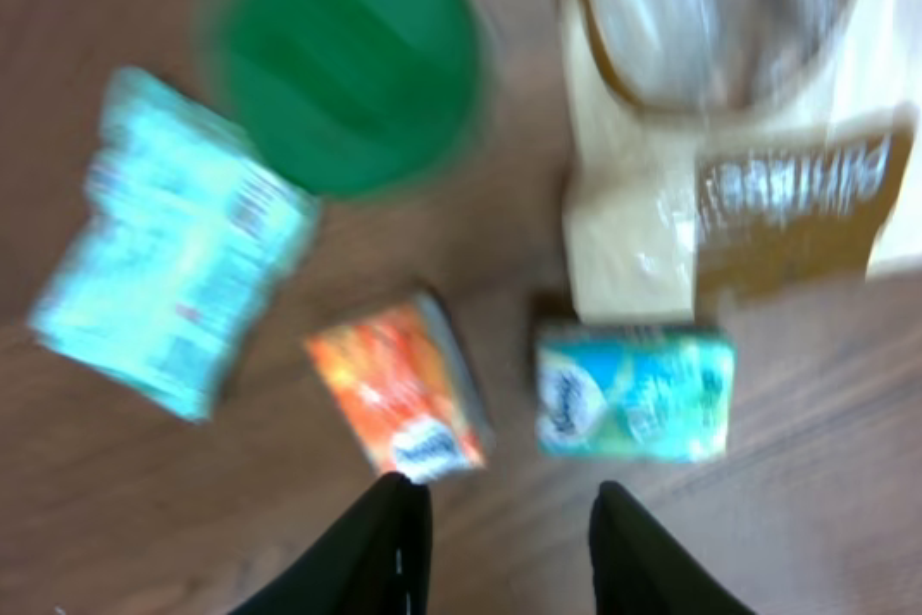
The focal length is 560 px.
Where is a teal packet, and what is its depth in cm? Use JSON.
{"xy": [635, 381], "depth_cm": 21.4}
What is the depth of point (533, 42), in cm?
20.0
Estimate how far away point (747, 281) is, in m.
0.20
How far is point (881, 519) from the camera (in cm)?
25.7
